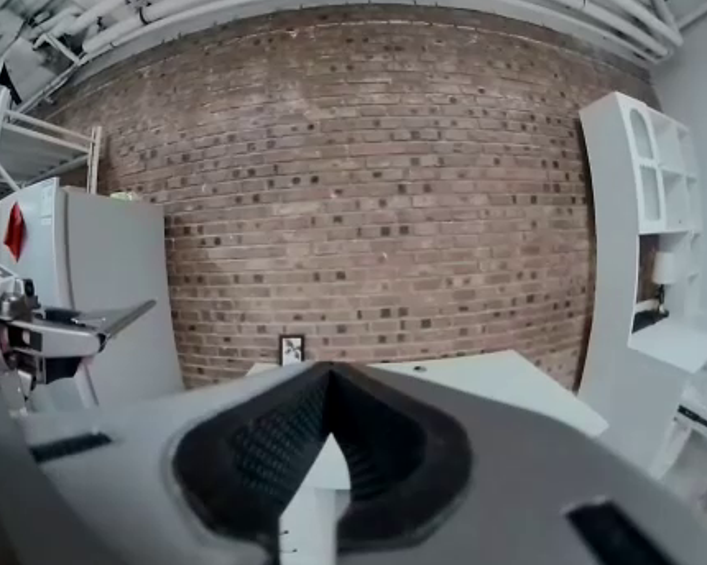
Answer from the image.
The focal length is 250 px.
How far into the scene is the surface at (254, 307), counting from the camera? 1.060 m
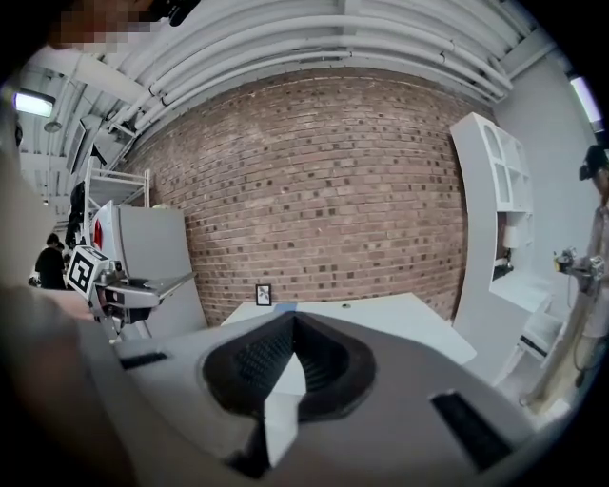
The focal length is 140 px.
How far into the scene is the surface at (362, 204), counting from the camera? 0.818 m
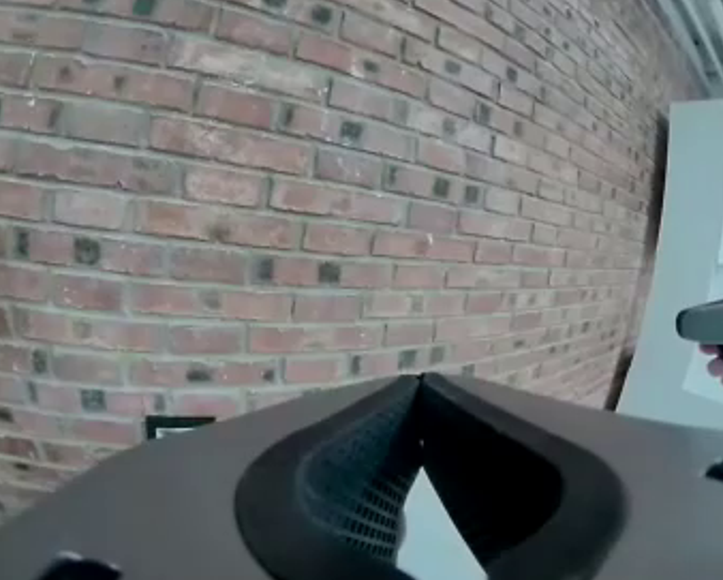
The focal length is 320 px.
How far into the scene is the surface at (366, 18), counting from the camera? 0.419 m
